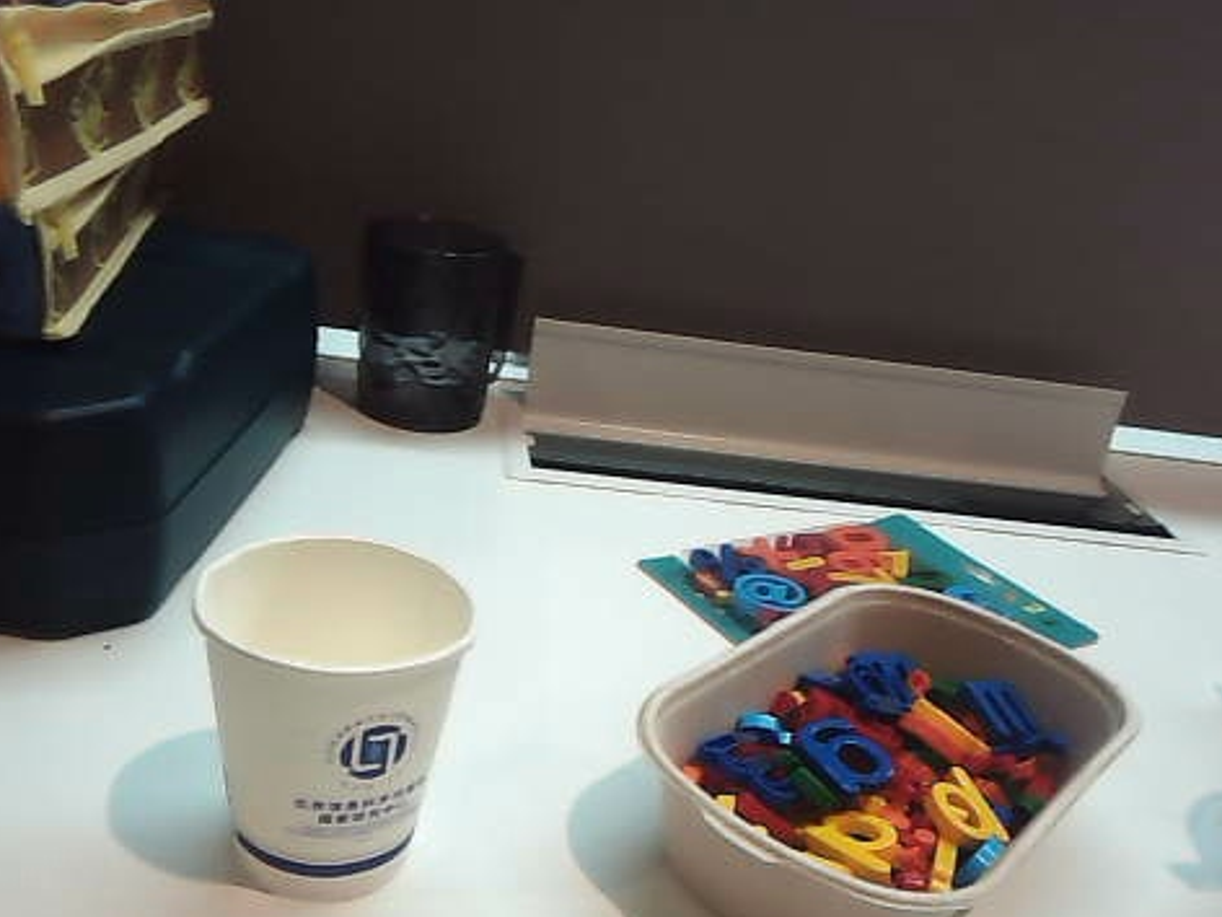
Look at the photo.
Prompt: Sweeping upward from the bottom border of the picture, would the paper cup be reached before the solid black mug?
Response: yes

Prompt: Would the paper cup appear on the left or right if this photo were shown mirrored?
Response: right

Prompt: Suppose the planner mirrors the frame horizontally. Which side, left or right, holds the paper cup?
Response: right

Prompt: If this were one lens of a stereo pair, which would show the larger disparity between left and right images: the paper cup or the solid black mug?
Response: the paper cup

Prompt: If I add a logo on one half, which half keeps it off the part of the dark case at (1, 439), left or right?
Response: right

